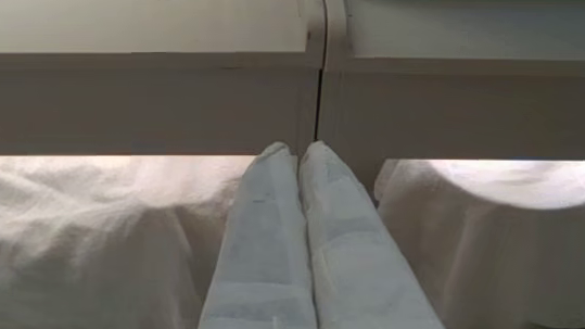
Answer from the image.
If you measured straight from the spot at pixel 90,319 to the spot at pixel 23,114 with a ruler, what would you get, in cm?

Roughly 36 cm.

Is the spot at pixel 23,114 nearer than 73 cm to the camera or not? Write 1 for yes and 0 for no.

1

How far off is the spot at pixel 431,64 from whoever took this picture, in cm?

Roughly 56 cm.

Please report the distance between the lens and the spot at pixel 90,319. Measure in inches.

Roughly 33 in.

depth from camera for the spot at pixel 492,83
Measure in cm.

Roughly 58 cm.

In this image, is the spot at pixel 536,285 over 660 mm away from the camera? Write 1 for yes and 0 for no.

1

